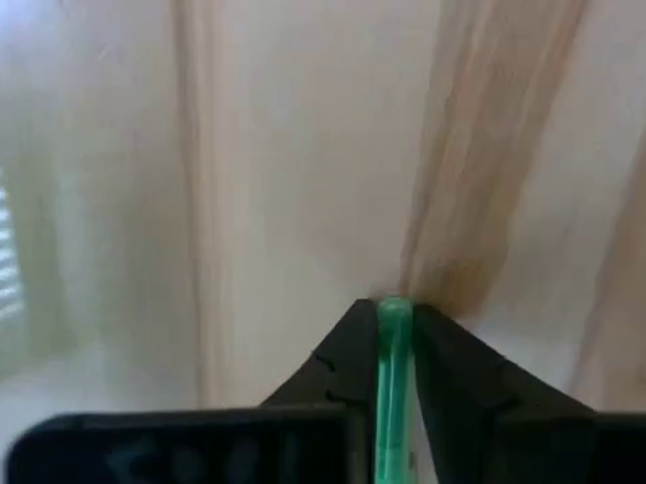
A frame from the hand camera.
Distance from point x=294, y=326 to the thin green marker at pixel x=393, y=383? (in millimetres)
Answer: Around 31 mm.
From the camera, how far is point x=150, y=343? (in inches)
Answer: Around 5.4 in.
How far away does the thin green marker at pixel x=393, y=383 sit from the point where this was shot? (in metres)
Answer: Around 0.109 m.
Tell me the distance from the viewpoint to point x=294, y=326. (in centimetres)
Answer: Around 12.1 cm.
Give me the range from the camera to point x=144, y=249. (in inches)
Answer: Around 4.9 in.
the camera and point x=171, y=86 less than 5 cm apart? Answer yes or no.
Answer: No.
